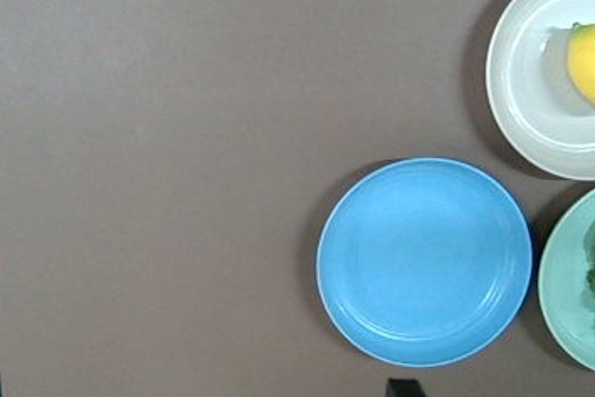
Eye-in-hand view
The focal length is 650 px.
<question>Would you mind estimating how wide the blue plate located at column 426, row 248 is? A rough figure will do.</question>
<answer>The blue plate located at column 426, row 248: about 8 in.</answer>
